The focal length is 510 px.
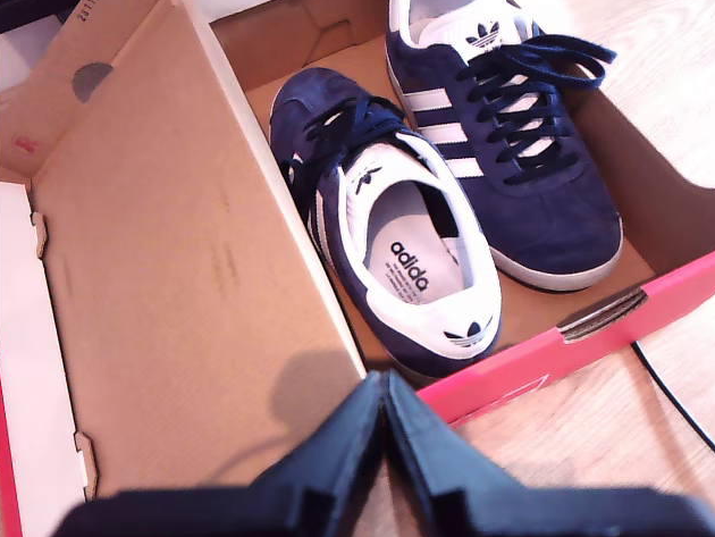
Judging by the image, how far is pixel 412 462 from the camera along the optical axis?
0.086 metres

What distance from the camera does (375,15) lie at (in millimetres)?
445

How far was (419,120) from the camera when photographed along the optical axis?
380mm

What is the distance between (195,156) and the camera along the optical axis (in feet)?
1.028

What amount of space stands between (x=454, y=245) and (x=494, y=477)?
250 millimetres

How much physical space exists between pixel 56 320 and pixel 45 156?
0.155m

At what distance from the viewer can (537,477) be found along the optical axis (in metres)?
0.291

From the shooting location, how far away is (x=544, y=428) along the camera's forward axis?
0.997 feet

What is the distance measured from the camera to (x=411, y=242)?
342 millimetres

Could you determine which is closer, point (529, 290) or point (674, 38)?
point (529, 290)

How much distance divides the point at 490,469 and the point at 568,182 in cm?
28.0

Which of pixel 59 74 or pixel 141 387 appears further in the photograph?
pixel 59 74

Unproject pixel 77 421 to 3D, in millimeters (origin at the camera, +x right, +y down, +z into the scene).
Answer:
(-178, 98, 331)

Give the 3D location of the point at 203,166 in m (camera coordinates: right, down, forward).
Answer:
(-0.090, -0.060, 0.307)

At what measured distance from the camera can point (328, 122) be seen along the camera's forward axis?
1.176 feet

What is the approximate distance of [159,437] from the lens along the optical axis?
28.4 centimetres

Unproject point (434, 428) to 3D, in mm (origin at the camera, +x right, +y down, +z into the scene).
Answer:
(15, 31, 97)

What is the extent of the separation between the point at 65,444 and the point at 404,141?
27.5 cm

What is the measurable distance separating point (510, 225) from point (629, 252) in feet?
0.291

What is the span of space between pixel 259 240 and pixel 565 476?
217 mm

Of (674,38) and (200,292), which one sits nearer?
(200,292)
